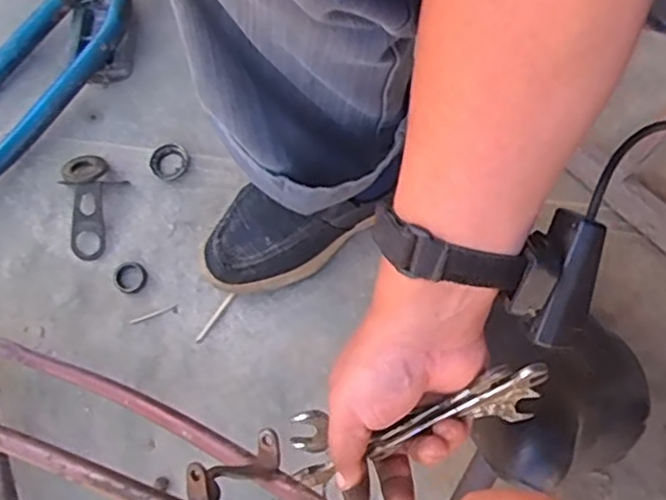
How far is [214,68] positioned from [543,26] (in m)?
0.207

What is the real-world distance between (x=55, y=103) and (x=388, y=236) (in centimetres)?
51.0

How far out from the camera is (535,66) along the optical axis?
0.918 ft

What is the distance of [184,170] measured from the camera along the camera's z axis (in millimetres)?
712

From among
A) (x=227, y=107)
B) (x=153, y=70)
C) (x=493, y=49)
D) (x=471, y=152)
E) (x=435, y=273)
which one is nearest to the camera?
(x=493, y=49)

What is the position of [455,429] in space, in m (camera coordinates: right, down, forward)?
(0.071, 0.104, 0.392)

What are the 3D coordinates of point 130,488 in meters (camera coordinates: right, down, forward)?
(-0.109, 0.128, 0.367)

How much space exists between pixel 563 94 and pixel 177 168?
19.67 inches

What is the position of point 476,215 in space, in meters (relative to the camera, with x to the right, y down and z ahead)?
(0.069, -0.016, 0.323)

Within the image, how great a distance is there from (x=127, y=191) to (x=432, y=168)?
473mm

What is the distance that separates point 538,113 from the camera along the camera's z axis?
0.960ft

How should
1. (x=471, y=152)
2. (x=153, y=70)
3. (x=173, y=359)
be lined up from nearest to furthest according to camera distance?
(x=471, y=152) < (x=173, y=359) < (x=153, y=70)

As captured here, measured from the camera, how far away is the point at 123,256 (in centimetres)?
69.4

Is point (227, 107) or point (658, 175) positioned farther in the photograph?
point (658, 175)

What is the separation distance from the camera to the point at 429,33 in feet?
0.947

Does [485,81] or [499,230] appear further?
[499,230]

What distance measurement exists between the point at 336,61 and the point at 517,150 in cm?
14.1

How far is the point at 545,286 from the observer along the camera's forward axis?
1.109 ft

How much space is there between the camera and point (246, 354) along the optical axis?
665mm

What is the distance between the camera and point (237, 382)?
2.150ft

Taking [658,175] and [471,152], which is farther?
[658,175]

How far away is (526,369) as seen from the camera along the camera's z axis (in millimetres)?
379

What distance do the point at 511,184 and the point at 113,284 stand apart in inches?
19.15
